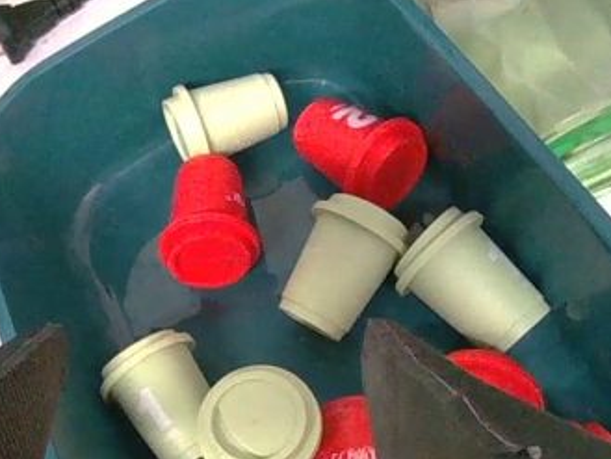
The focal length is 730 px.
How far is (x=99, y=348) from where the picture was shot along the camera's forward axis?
10.52 inches

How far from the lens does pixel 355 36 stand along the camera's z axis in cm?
28.0

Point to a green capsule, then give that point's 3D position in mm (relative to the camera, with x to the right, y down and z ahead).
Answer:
[346,264], at (13, 12, 249)

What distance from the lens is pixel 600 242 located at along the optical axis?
205 mm

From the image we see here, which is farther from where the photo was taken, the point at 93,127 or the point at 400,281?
the point at 93,127

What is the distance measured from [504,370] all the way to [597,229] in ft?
0.163

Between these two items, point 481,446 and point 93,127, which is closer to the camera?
point 481,446

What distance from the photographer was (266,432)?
0.214m

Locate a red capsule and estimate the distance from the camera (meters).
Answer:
[210, 222], 0.256 meters

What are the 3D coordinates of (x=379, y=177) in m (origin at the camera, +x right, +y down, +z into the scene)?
(0.025, -0.018, 0.264)

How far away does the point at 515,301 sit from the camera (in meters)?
0.241

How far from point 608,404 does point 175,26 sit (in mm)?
198

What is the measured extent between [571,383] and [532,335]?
1.9 centimetres

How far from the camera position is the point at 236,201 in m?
0.267

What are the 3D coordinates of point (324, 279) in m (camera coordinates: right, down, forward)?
(0.006, 0.017, 0.249)

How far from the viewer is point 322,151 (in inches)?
10.91

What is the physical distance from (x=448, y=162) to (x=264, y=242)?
7.5cm

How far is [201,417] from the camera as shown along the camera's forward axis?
0.721 ft

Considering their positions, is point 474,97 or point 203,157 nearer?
point 474,97
